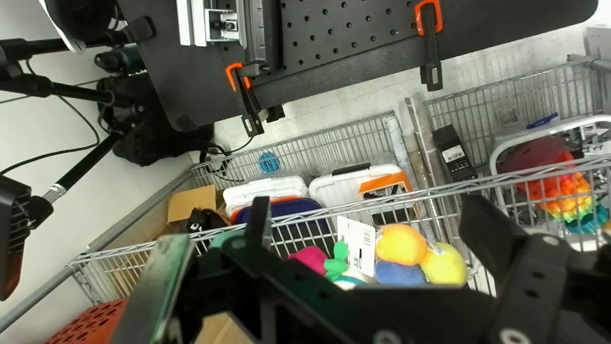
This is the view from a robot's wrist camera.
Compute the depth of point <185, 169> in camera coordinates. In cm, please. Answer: 143.7
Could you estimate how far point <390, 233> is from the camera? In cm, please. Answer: 57.4
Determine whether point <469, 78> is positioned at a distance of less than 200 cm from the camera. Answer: yes
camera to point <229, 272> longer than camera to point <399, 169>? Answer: no
